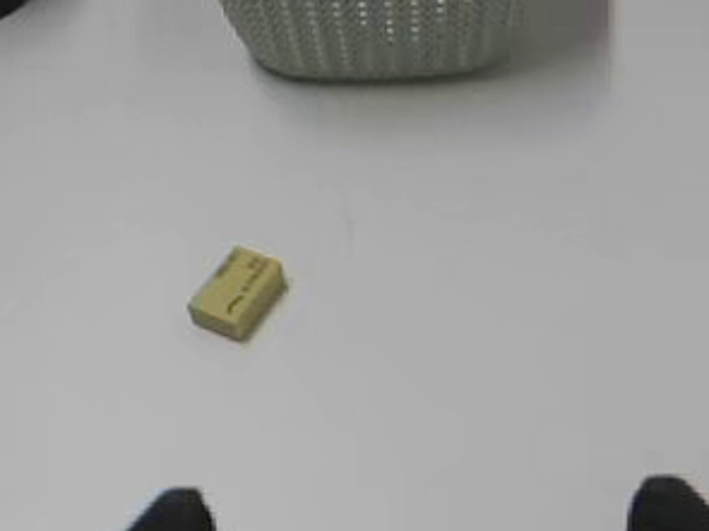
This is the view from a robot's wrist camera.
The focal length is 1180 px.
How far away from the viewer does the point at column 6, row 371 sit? about 16.3 in
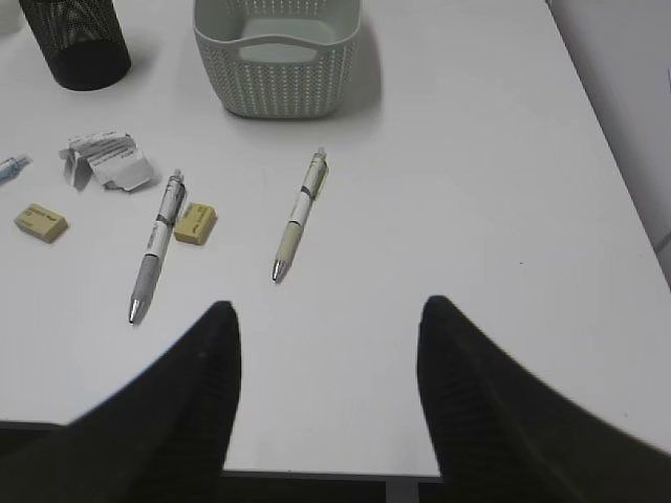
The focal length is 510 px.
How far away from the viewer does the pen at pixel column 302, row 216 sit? about 16.5 in
